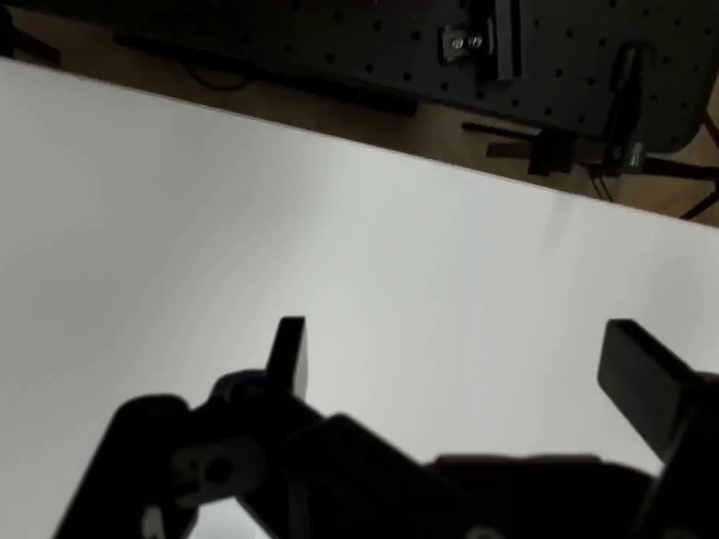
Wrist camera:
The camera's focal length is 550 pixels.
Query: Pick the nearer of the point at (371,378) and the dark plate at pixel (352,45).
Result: The dark plate at pixel (352,45).
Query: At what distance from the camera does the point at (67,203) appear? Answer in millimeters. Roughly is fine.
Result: 425 mm.
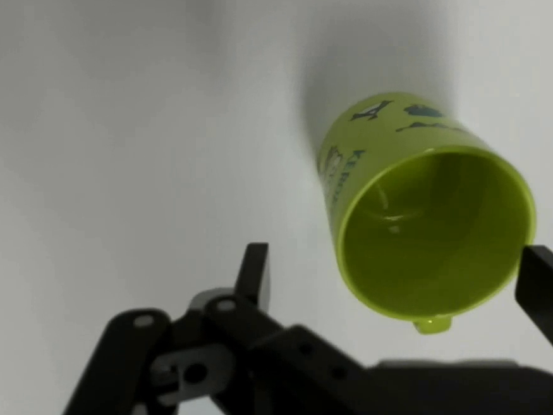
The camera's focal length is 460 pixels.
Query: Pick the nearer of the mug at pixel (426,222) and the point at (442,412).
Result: The point at (442,412).
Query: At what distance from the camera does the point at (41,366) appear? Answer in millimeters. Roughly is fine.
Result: 349 mm.
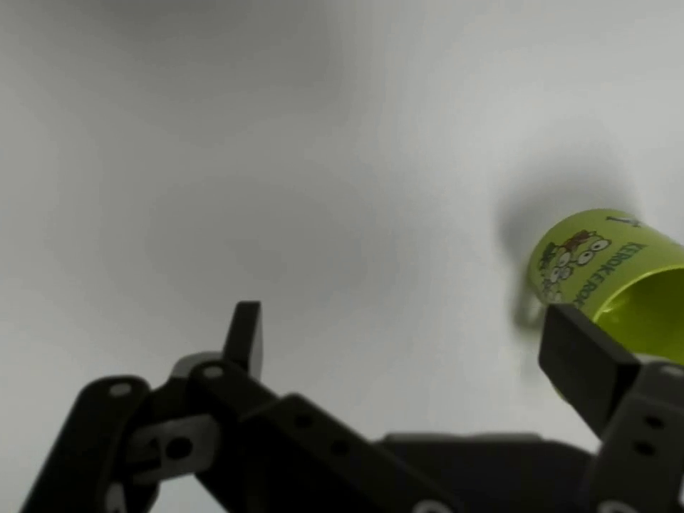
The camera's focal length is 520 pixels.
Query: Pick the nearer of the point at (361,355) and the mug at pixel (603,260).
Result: The mug at pixel (603,260).
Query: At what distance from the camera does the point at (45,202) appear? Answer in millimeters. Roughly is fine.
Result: 358 mm.
